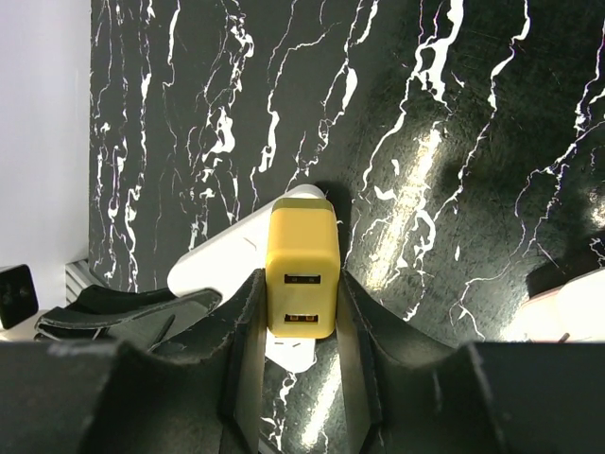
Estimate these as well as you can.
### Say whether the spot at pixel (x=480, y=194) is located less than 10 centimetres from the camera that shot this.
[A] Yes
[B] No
B

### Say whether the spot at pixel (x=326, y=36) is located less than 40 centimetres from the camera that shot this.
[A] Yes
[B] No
A

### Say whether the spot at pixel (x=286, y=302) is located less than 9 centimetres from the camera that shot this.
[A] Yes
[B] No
B

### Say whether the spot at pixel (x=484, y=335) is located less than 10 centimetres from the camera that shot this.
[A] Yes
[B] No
B

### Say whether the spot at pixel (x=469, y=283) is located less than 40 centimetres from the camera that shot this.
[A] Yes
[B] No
A

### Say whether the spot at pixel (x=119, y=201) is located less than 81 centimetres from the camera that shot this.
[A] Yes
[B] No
A

